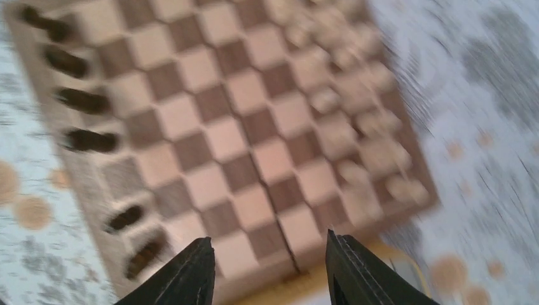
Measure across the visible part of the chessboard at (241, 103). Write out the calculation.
Physical size ≈ 28.1 cm
Opposite edges: (69, 171), (382, 48)
Size in the image = sqrt((382 - 69)^2 + (171 - 48)^2) = 336 px
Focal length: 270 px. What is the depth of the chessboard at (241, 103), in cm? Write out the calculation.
Distance from the camera = focal length * physical size / size in the image = 270 * 28.1 / 336 = 22.6 cm
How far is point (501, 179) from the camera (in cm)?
28.0
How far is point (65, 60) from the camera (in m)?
0.188
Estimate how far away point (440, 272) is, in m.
0.274
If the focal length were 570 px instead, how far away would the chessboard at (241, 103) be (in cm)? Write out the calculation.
Distance from the camera = focal length * physical size / size in the image = 570 * 28.1 / 336 = 47.7 cm
